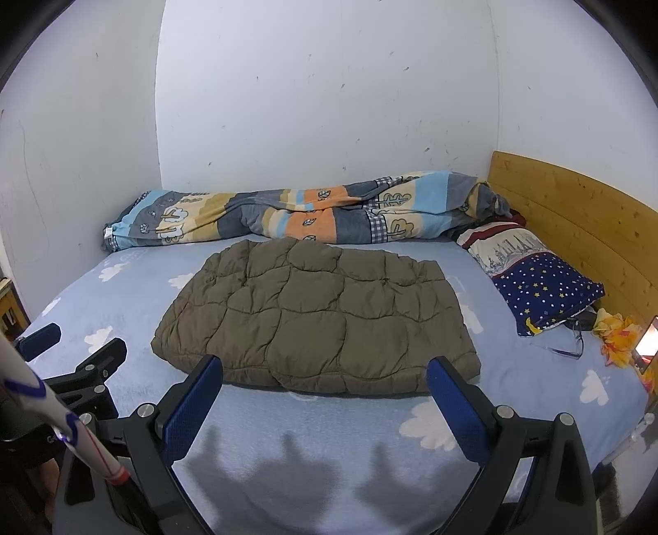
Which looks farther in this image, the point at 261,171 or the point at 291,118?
the point at 261,171

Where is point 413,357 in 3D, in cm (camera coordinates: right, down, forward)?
(12.3, 10.4, 32.4)

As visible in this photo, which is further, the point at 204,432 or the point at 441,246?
the point at 441,246

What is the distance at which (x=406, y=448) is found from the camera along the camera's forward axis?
27.0cm

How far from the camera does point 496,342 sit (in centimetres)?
42.3

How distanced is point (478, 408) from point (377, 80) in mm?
1343

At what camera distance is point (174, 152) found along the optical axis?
111.9 cm

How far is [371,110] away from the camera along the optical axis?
39.62 inches

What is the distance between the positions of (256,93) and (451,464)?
1.483 metres

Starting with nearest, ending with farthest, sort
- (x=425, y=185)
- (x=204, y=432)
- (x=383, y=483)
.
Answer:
(x=383, y=483) → (x=204, y=432) → (x=425, y=185)

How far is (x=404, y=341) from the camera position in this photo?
0.342 meters

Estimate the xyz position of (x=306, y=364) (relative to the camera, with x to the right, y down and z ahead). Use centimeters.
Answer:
(-2.3, 10.6, 31.6)

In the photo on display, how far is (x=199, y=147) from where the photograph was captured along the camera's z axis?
3.663ft

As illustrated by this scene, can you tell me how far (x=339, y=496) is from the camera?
219mm

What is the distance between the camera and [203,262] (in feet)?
2.381

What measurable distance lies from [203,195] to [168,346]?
935 millimetres

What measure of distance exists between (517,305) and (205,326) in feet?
2.284
